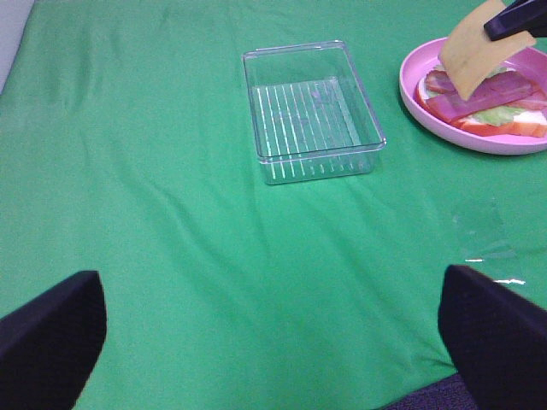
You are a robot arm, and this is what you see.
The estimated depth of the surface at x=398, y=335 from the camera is 35.1 cm.
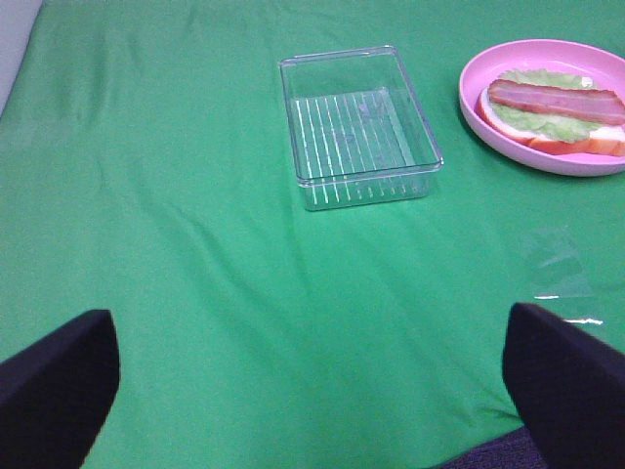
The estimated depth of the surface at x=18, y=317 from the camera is 40.0 cm.
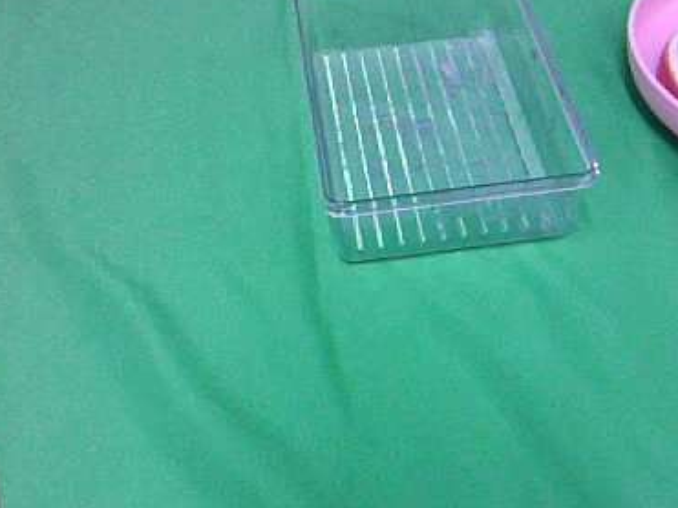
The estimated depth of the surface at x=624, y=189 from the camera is 48.2 cm.
